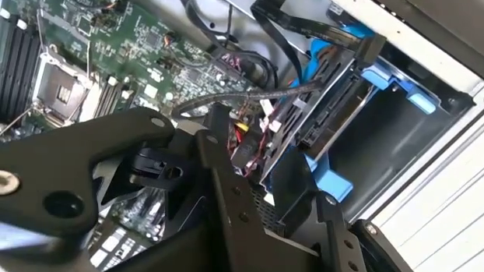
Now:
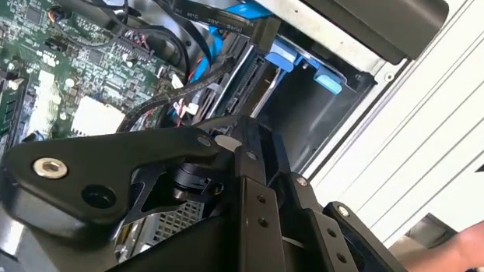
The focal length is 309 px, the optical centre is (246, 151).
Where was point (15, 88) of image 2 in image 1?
[126, 97]
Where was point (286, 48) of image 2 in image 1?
[382, 68]
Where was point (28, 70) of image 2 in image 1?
[138, 84]
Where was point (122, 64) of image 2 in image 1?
[215, 83]
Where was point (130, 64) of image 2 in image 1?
[222, 83]
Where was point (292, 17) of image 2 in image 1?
[394, 37]
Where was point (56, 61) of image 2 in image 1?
[161, 78]
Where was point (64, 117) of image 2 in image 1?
hidden
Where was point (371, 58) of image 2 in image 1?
[471, 79]
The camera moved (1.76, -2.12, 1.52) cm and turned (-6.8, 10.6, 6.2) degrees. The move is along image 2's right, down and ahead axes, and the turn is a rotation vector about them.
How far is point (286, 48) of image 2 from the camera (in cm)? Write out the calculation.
In image 1: (382, 68)
Lens distortion: small
Without the rotation = (382, 68) rotated by (6.8, -10.6, -6.2) degrees = (311, 22)
Disparity in y = 22 − 48 = -26 px
Pixels from centre = 22 − 151 = -129 px
Depth = (focal length × move down − pixels from centre × move ahead) / disparity = (309 × (-2.12) − (-129) × 1.52) / (-26) = (-655.08 − (-196.08)) / (-26) = -459 / (-26) = 17.7 cm
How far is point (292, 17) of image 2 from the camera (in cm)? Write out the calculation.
In image 1: (394, 37)
Lens distortion: small
Without the rotation = (394, 37) rotated by (6.8, -10.6, -6.2) degrees = (320, -10)
Disparity in x = 320 − 292 = 28 px
Pixels from centre = 320 − 246 = 74 px
Depth = (focal length × move right − pixels from centre × move ahead) / disparity = (309 × 1.76 − 74 × 1.52) / 28 = (543.84 − 112.48) / 28 = 431.36 / 28 = 15.4 cm
